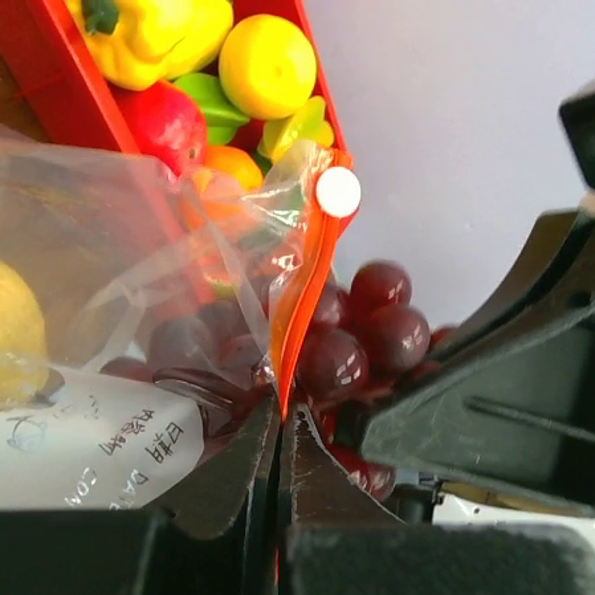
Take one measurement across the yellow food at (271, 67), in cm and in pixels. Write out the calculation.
True size ≈ 7.6 cm
Edge pixels: (219, 67), (316, 67)
Size in pixels = 316 − 219 = 97 px
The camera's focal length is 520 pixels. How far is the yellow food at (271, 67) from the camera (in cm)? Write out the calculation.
Distance = focal length × true size ÷ size in pixels = 520 × 7.6 ÷ 97 = 40.7 cm
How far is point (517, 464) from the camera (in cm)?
16.3
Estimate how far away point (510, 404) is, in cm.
16.0
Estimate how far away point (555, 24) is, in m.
0.488
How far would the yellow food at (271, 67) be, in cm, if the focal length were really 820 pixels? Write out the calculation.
Distance = focal length × true size ÷ size in pixels = 820 × 7.6 ÷ 97 = 64.2 cm
